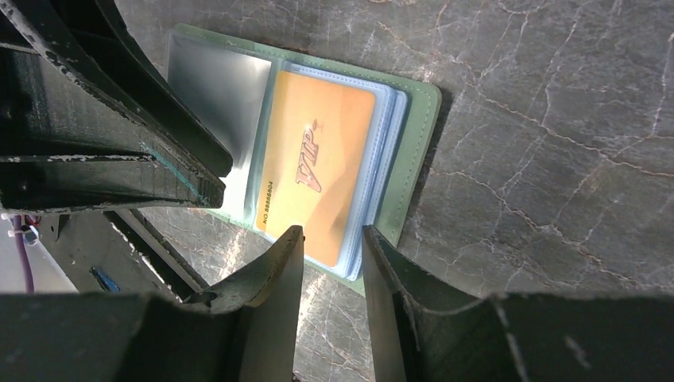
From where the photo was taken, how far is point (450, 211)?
0.479 ft

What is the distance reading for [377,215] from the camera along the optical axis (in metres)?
0.16

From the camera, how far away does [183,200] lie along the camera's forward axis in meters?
0.16

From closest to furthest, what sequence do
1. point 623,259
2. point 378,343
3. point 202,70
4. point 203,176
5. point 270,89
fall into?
point 378,343
point 623,259
point 203,176
point 270,89
point 202,70

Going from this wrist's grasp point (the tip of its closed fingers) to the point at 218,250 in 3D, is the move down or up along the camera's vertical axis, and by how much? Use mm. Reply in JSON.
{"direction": "down", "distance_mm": 22}

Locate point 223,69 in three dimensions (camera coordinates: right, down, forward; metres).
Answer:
(-0.062, -0.069, 0.191)

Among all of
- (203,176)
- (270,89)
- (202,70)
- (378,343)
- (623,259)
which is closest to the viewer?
(378,343)

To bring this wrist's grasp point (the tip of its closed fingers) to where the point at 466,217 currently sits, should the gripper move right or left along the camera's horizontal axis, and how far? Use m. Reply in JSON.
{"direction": "right", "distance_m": 0.056}

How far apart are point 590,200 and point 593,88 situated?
0.126 feet

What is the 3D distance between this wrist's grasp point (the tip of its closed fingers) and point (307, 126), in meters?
0.05

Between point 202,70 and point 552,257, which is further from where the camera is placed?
point 202,70

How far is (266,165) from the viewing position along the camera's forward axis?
18.4 centimetres

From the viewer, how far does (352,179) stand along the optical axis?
0.16 meters

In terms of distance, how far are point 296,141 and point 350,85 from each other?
4.0 cm

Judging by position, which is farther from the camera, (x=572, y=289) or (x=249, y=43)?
(x=249, y=43)

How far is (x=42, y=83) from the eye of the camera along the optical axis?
12.2 cm

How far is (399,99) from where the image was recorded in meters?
0.14

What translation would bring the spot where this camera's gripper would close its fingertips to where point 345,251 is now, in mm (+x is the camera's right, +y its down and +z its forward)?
(6, 12, 19)

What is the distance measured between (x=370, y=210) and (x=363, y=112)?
44mm

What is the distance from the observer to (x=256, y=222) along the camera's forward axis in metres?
0.20

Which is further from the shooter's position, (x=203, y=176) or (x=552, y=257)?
(x=203, y=176)

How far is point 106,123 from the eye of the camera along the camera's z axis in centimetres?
13.3

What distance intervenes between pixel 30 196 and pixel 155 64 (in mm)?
130

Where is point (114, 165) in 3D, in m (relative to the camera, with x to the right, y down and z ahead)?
(-0.093, -0.011, 0.142)

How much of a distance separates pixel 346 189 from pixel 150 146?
0.282 ft

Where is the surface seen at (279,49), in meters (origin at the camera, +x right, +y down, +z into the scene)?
(-0.029, -0.073, 0.176)
